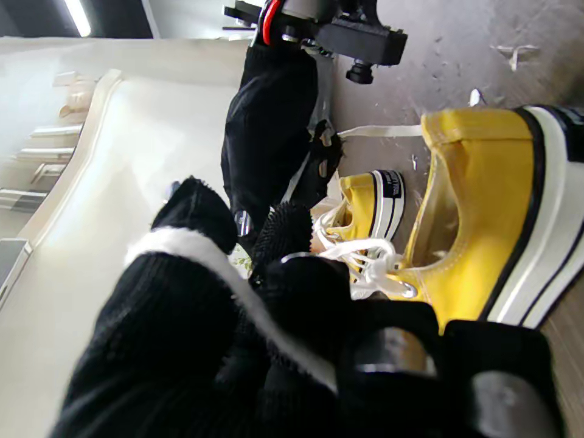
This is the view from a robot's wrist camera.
Find the distance between the glove seen at 179,329 and the point at 560,340. Roughly is fine.
Approx. 16 cm

How far back from the lens is the point at 106,56? Roughly is fine.
Approx. 80 cm

In this picture, how far from the camera is the glove seen at 179,329? Roughly is fine.
Approx. 8 cm

The point at 285,107 farther than the point at 559,309 by? Roughly is fine.
Approx. 9 cm

Between the point at 560,340 and the point at 36,384, which is nearer the lens?
The point at 560,340

